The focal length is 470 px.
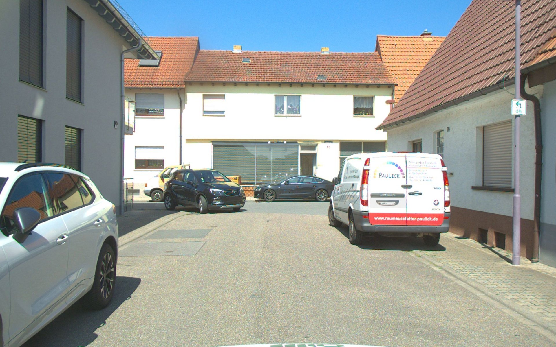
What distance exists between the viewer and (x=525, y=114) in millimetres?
7907

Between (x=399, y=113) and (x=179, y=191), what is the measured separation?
9098mm

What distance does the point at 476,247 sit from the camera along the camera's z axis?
31.6 ft

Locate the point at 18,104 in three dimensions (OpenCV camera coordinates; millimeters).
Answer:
(-5245, -1251, 9301)

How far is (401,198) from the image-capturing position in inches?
358

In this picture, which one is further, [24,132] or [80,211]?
[24,132]

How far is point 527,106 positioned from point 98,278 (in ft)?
25.5

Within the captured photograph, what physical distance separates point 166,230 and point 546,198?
8826 millimetres

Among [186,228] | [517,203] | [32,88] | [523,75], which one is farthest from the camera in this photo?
[186,228]

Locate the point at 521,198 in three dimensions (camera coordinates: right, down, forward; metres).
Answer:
(4.54, 0.50, 8.88)

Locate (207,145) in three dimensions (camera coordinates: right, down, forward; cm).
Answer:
(-446, -146, 2784)

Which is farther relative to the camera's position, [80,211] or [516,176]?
[516,176]

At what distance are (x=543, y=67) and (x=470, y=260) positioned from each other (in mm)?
3329

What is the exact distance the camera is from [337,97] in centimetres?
2801

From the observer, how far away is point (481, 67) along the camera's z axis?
11091 millimetres

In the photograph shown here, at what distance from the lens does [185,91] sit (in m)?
27.7

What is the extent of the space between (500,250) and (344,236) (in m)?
3.33

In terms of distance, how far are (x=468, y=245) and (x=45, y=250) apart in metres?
8.57

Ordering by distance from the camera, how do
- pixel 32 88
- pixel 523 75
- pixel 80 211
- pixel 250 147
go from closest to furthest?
pixel 80 211 → pixel 523 75 → pixel 32 88 → pixel 250 147

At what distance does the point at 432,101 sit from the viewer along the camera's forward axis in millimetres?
13503

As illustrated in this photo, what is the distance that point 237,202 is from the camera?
17.9 metres

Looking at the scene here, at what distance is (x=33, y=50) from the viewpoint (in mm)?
10041

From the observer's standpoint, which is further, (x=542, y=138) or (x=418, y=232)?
(x=418, y=232)
